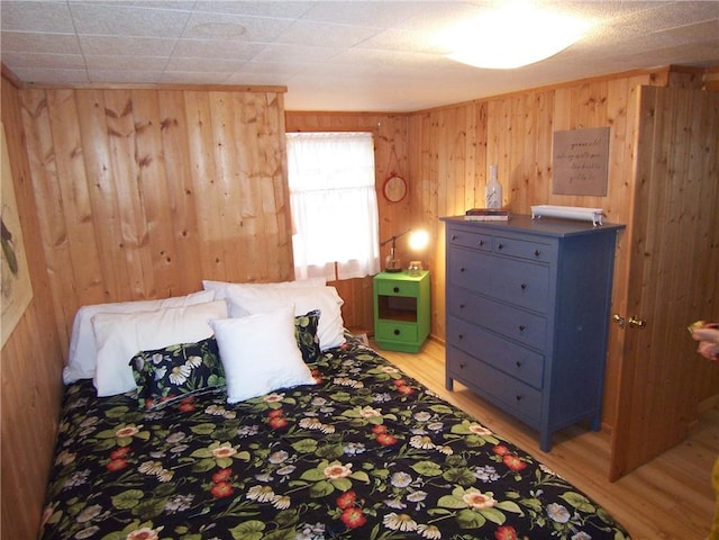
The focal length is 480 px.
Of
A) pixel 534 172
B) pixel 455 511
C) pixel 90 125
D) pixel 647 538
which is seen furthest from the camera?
pixel 534 172

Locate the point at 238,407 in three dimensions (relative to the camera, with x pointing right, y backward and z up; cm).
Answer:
(-53, -214, -61)

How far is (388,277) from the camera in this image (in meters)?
4.30

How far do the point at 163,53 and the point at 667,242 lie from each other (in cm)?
247

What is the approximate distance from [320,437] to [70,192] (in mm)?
1896

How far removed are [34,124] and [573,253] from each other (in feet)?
9.58

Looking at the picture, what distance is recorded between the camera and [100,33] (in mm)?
1586

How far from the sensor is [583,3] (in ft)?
4.61

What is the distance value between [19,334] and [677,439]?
336cm

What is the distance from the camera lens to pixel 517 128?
11.1 feet

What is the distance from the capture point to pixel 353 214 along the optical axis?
14.3 feet

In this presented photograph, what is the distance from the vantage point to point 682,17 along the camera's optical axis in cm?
158

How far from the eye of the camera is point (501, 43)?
1.75m

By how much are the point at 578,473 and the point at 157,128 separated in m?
3.01

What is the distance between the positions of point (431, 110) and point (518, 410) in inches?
102

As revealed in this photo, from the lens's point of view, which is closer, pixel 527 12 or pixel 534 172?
pixel 527 12

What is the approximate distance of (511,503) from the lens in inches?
58.3

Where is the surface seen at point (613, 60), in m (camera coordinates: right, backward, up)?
(1.19, -2.26, 0.98)

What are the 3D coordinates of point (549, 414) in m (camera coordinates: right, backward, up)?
(1.10, -2.79, -0.83)

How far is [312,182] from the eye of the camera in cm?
416

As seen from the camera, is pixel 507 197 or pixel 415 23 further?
pixel 507 197

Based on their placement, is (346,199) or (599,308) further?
(346,199)

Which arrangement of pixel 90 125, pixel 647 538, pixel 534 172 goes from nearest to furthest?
pixel 647 538, pixel 90 125, pixel 534 172
